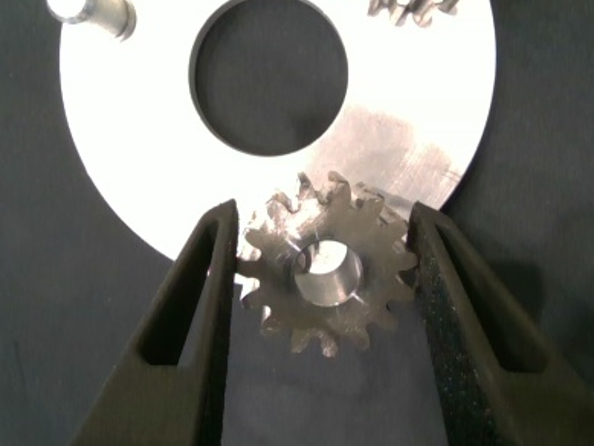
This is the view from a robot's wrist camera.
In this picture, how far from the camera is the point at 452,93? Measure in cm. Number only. 15.1
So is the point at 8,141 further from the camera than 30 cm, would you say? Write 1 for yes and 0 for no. 0
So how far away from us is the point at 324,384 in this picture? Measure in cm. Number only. 17.8
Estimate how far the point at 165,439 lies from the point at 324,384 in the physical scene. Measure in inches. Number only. 4.8
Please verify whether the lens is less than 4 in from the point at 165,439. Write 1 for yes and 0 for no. 1
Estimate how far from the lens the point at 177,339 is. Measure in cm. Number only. 8.7
